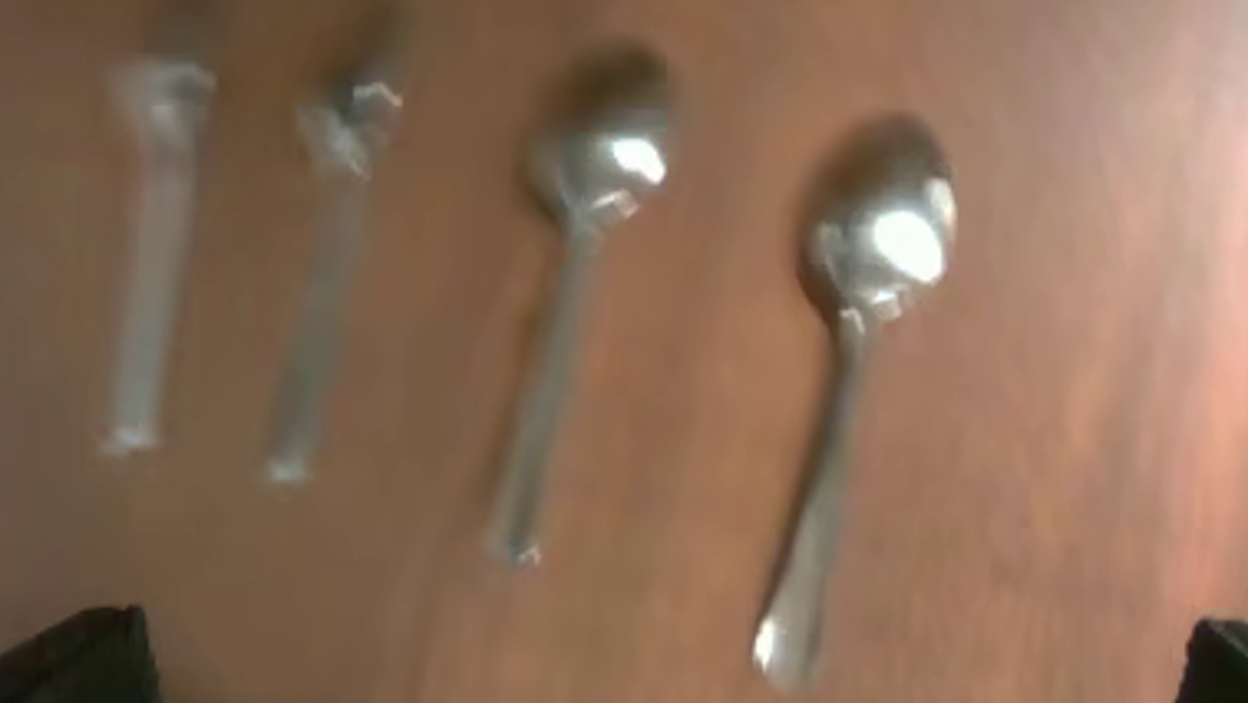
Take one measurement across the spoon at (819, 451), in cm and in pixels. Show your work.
True size ~ 19.0 cm
Endpoints: (759, 664), (914, 122)
Size in the image = sqrt((914 - 759)**2 + (664 - 122)**2) = 564 px
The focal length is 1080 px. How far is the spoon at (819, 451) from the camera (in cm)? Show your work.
Distance = focal length * true size / size in the image = 1080 * 19.0 / 564 = 36.4 cm
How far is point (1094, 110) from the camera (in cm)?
34.7
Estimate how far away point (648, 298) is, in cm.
37.8
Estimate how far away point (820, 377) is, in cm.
36.2
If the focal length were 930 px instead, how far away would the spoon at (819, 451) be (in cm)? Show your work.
Distance = focal length * true size / size in the image = 930 * 19.0 / 564 = 31.3 cm
